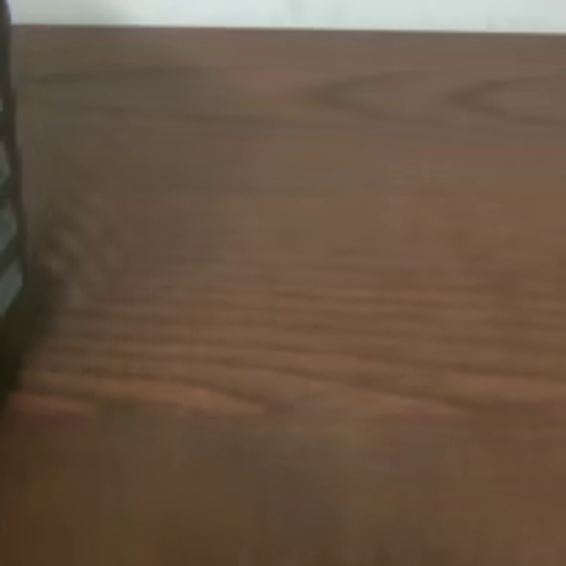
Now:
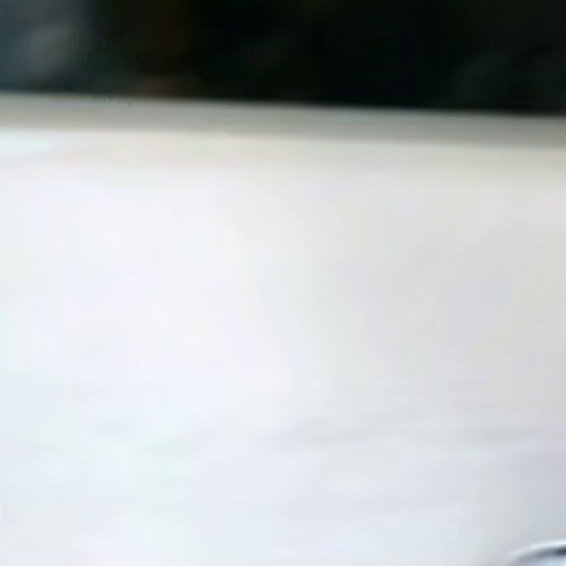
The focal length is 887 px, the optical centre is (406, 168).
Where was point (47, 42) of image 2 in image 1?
out of view
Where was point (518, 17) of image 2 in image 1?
out of view
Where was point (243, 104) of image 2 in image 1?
out of view
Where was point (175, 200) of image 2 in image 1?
out of view
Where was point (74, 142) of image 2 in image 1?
out of view
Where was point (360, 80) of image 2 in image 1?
out of view
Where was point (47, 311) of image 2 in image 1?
out of view
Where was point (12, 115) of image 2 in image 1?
out of view
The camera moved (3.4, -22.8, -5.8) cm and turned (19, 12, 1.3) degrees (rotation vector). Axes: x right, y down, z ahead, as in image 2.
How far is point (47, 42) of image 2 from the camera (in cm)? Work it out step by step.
Match in image 1: out of view, so can't triangulate
Depth ≈ 57.7 cm
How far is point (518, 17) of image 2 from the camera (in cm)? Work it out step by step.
Match in image 1: out of view, so can't triangulate
Depth ≈ 63.6 cm
